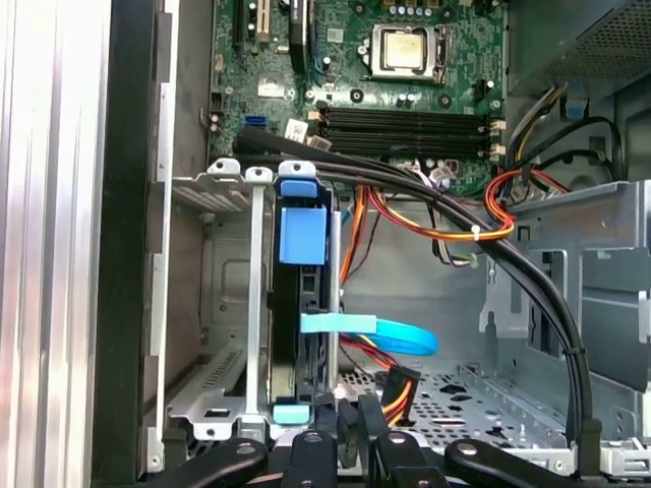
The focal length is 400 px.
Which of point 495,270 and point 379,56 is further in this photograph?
point 379,56

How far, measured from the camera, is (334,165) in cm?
26.2

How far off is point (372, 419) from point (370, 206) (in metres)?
0.23

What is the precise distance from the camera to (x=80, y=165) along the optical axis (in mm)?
340

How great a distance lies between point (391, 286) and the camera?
35.0 centimetres

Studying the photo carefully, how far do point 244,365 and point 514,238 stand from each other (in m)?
0.23

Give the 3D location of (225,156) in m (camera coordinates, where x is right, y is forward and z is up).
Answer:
(-0.075, 0.300, 0.069)

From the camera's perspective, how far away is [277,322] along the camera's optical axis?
0.19m

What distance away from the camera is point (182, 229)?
27.7 centimetres

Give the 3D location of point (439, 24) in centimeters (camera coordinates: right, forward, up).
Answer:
(9.7, 33.8, 19.0)

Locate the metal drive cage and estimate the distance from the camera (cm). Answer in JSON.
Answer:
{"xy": [229, 304], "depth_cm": 33.9}

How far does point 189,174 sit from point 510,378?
0.952 feet

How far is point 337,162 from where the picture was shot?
26.5 centimetres

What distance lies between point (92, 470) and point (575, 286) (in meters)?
0.27

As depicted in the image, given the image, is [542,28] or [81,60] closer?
[542,28]

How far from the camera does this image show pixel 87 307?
13.29 inches

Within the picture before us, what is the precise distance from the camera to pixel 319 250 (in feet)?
0.62

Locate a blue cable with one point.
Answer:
[391,332]

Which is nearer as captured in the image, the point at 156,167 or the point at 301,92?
the point at 156,167
